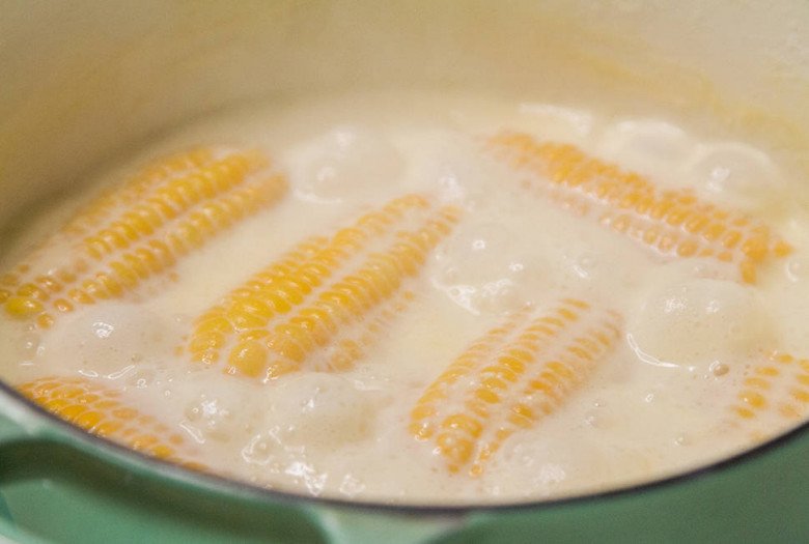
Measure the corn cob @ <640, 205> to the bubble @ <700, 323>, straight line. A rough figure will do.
6 centimeters
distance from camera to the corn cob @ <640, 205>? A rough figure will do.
57 centimeters
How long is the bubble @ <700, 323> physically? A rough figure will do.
5 centimeters
